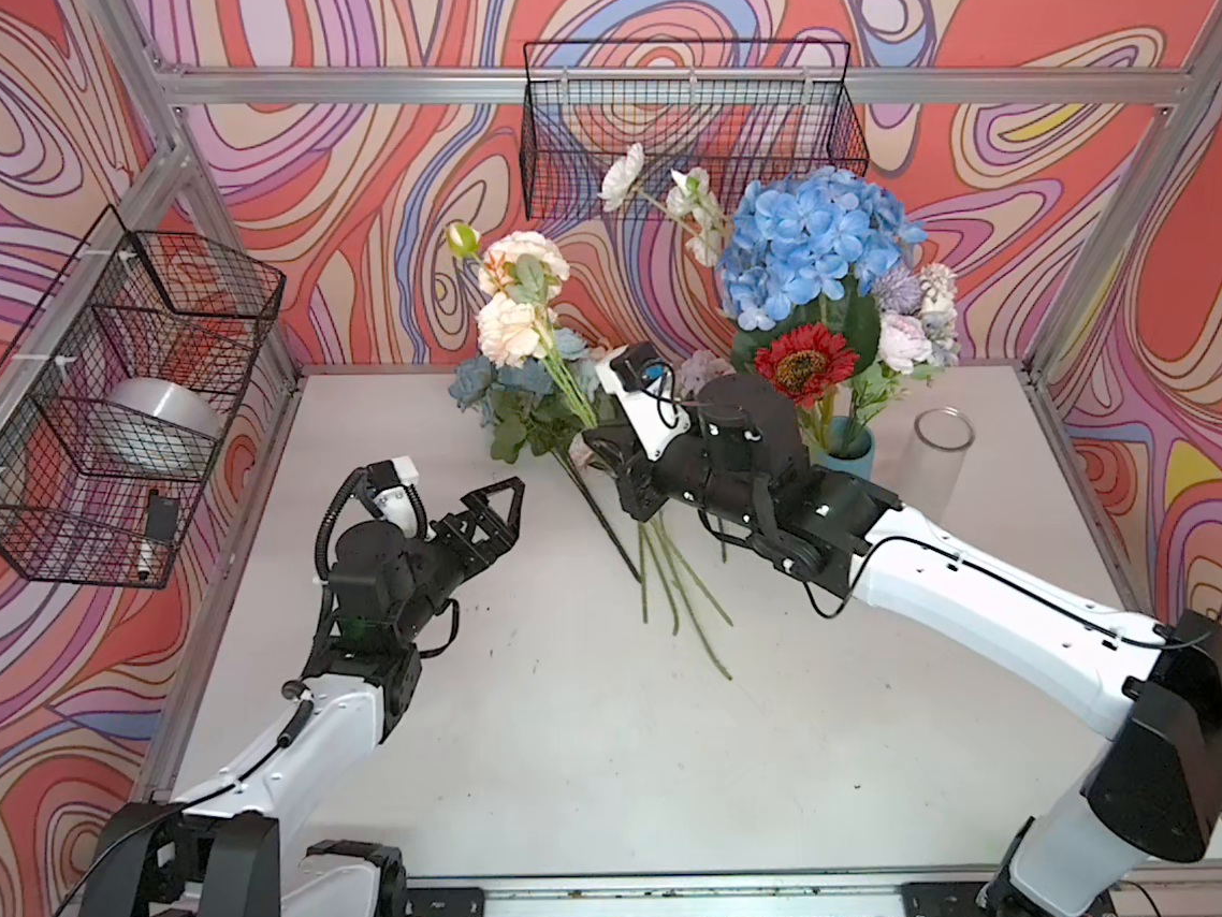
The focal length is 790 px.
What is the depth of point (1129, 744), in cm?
43.8
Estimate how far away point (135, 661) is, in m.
0.896
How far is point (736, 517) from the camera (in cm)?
61.8
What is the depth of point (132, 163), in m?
0.899
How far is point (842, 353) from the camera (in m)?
0.758
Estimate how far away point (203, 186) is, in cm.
99.7
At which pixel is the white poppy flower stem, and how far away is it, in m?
(687, 202), 0.807 m
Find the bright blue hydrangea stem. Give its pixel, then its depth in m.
(803, 234), 0.673 m
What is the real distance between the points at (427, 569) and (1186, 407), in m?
0.909
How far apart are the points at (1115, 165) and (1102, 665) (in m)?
0.852
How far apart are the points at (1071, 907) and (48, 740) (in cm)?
91.3
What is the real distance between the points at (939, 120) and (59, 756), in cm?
121.1
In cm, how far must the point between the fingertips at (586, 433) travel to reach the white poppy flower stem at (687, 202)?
26.6
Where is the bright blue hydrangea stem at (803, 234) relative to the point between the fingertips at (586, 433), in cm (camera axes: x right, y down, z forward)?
18.9, -16.9, -7.0
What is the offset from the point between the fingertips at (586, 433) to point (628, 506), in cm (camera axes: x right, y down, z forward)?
4.0, 6.4, -6.8
